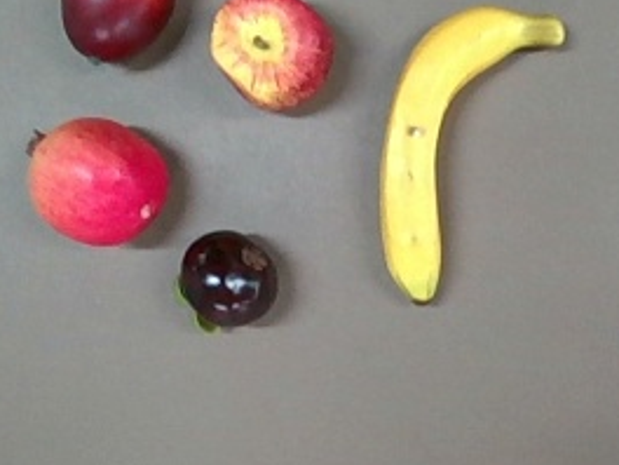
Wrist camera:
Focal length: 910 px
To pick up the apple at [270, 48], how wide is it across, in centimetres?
approx. 7.0 cm
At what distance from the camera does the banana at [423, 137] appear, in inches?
approx. 21.5 in
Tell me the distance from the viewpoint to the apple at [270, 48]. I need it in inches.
approx. 20.4 in
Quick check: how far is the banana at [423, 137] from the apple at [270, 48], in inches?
approx. 4.0 in
